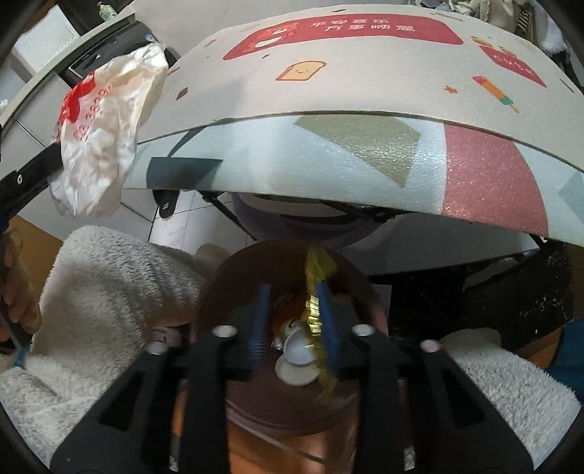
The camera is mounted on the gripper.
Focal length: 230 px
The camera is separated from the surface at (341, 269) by 0.265 metres.
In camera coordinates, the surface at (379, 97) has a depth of 0.133 metres.
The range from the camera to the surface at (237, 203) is 0.559 metres.
